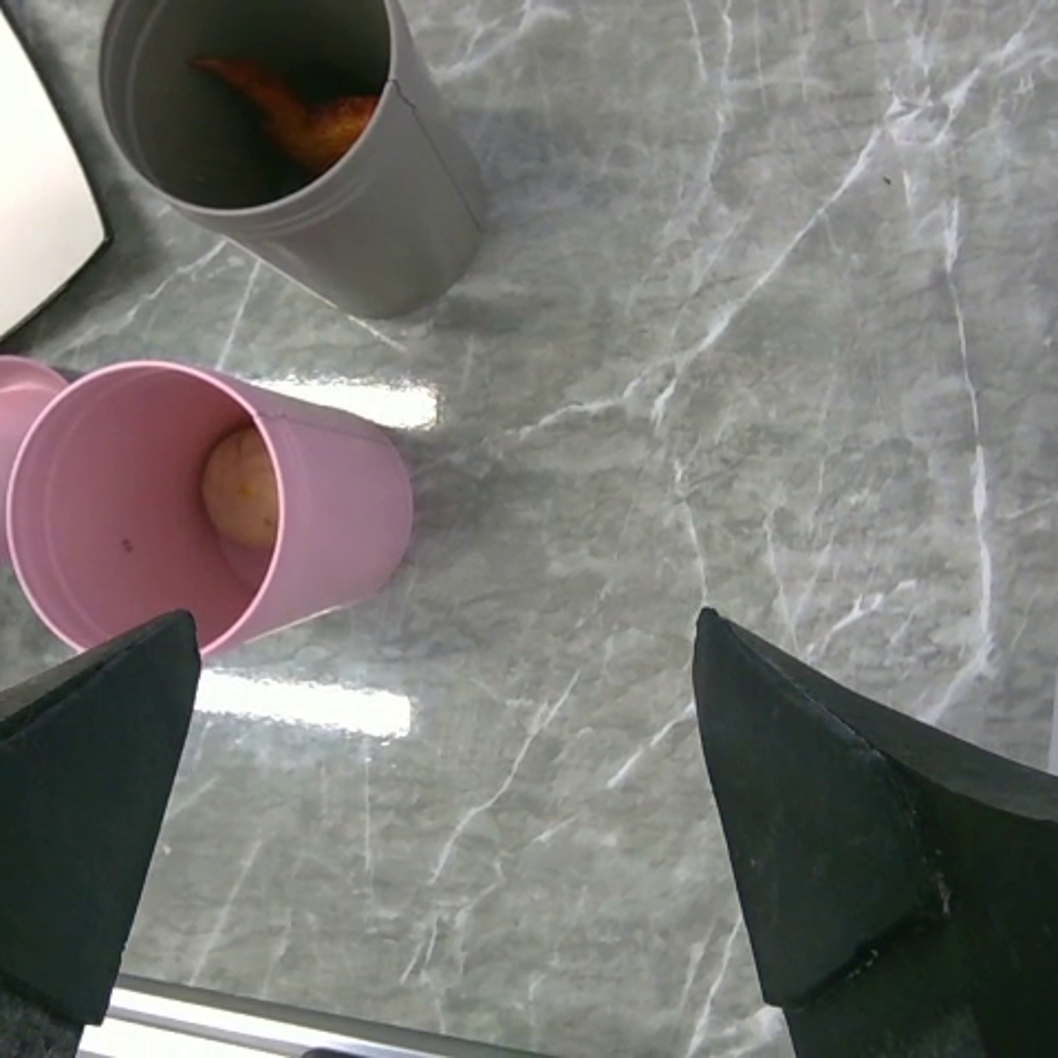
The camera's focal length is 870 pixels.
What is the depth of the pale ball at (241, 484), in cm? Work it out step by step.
True size ≈ 5.7 cm
Opposite edges: (241, 430), (241, 543)
Size in the image = 543 - 430 = 113 px
Distance = focal length * true size / size in the image = 870 * 5.7 / 113 = 43.9 cm
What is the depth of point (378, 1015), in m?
0.443
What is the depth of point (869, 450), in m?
0.390
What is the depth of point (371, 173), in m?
0.286
